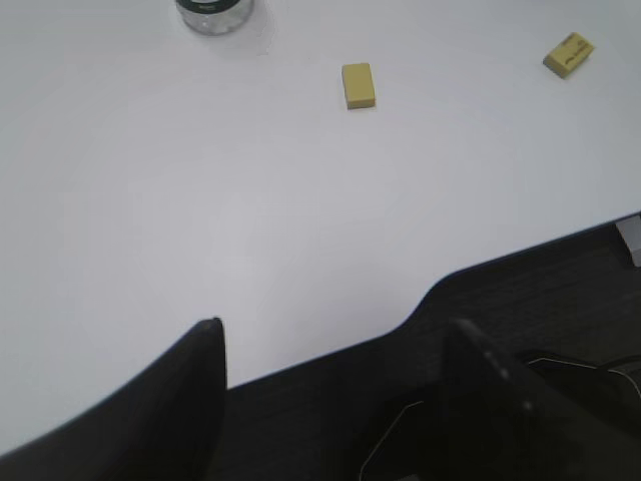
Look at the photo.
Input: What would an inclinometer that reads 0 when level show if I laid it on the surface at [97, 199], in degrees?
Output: 0
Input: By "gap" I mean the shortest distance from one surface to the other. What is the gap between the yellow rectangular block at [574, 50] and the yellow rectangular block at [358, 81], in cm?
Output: 13.5
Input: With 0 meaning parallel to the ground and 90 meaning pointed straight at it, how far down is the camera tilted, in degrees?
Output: 72
